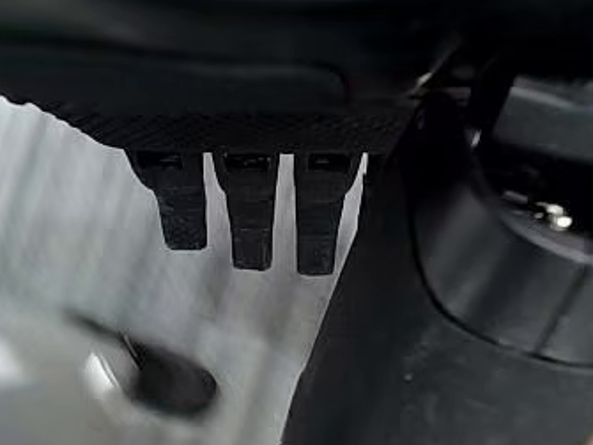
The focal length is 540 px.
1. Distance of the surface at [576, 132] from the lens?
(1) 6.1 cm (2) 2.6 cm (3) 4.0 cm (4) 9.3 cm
(1)
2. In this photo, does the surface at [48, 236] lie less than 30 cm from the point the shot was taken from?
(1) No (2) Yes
(1)
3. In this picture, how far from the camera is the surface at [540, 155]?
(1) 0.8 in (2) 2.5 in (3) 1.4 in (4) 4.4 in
(2)
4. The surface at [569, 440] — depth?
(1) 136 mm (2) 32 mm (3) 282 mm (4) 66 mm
(4)
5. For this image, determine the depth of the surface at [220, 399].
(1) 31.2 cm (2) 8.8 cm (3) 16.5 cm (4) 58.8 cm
(4)
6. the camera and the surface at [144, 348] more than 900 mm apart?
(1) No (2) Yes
(1)
